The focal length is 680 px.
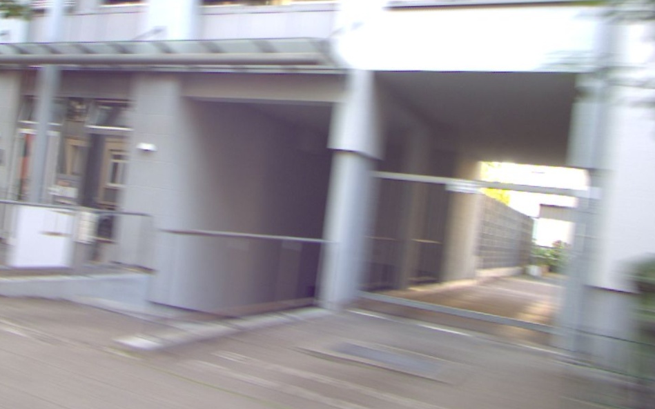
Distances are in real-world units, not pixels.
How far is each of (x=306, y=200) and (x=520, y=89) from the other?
7.36m

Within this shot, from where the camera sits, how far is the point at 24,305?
8009 mm

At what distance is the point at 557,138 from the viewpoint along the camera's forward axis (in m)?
15.0

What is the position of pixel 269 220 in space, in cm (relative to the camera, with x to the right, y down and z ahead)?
(-133, 35, 1528)

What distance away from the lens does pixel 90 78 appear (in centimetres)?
1226

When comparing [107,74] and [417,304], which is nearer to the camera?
[107,74]

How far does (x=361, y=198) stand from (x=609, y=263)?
3.55 metres

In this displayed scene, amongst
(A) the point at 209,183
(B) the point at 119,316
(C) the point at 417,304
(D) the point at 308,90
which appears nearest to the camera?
(B) the point at 119,316

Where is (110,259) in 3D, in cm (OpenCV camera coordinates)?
(-380, 94, 1151)

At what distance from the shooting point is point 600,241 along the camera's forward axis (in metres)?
9.20

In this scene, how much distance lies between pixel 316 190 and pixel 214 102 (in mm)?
6332

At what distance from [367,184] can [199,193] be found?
3192mm

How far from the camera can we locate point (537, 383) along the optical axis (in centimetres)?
766

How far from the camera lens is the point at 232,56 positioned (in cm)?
1133

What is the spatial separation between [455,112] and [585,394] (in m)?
6.68

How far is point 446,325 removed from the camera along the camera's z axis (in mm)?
11072

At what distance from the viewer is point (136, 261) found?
11446mm

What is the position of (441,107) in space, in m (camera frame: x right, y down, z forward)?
(2.00, -1.68, 12.93)

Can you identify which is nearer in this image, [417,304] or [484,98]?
[484,98]

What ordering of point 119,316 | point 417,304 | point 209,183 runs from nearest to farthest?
point 119,316, point 209,183, point 417,304

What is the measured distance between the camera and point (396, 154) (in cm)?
1834

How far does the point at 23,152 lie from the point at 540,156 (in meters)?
12.4
